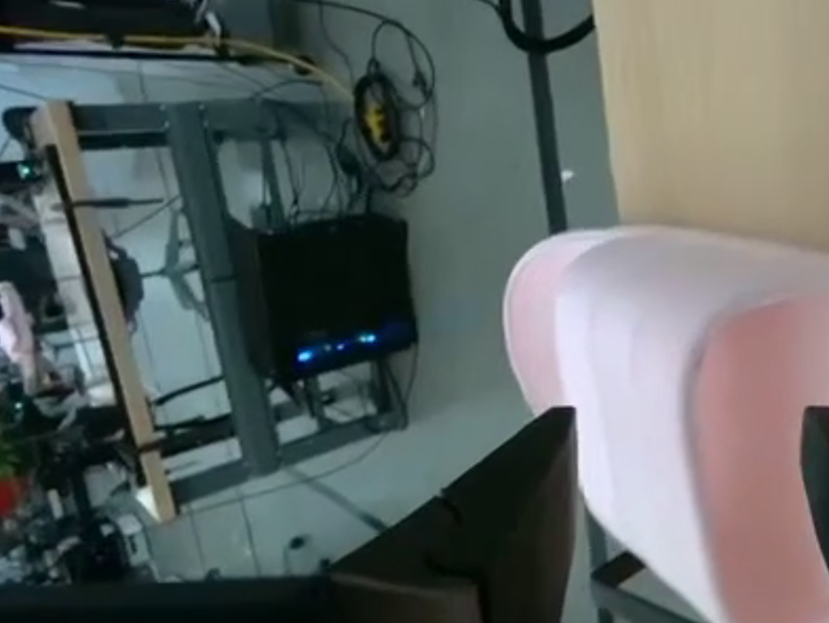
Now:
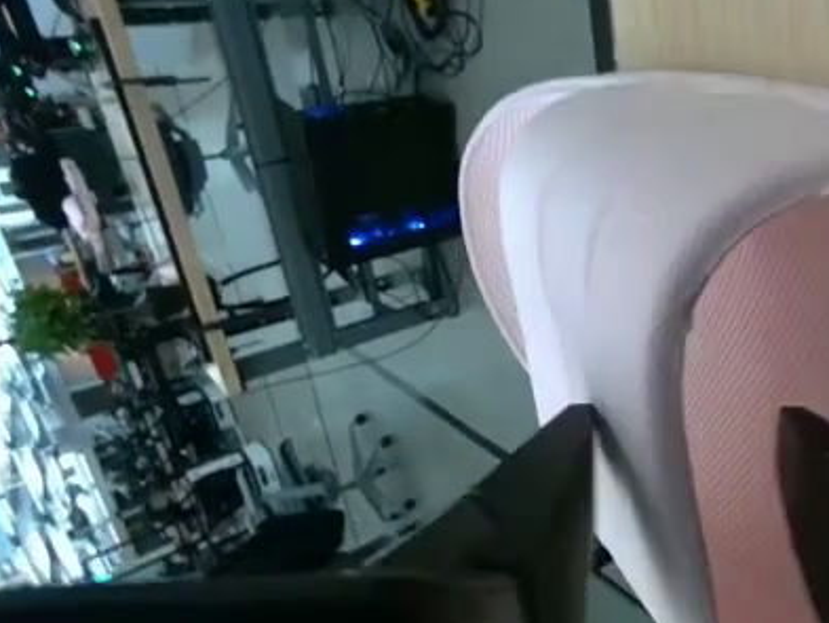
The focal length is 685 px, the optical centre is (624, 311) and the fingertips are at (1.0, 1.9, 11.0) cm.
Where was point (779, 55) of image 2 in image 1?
[726, 214]
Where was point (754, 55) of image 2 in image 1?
[708, 211]
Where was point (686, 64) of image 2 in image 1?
[668, 218]
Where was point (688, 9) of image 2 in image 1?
[667, 186]
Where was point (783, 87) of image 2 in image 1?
[732, 240]
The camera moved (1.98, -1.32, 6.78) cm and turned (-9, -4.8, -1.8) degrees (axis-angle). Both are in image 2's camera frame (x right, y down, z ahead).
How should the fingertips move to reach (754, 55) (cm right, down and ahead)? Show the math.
Same point in image 1: (708, 211)
Lens distortion: small
With the camera's turn undone = (708, 211) rotated by (9, 4.8, 1.8) degrees = (776, 99)
Parallax in y = 99 - 55 = 44 px
Pixels from centre = 99 - 311 = -212 px
Depth = (focal length * move down - pixels from centre * move ahead) / parallax = (685 * (-1.32) - (-212) * 6.78) / 44 = (-904.2 - (-1437.36)) / 44 = 533.16 / 44 = 12.1 cm
Right of the camera = (x - centre x) * depth / focal length = (754 - 624) * 12.1 / 685 = 2.3 cm
Down from the camera = (y - centre y) * depth / focal length = (55 - 311) * 12.1 / 685 = -4.5 cm
From the fingertips = (right, down, depth) - fingertips = (2.3, -4.5, 12.1) - (1.0, 1.9, 11.0) = (1.3, -6.4, 1.1) cm
Would the fingertips close on that exact spot? no
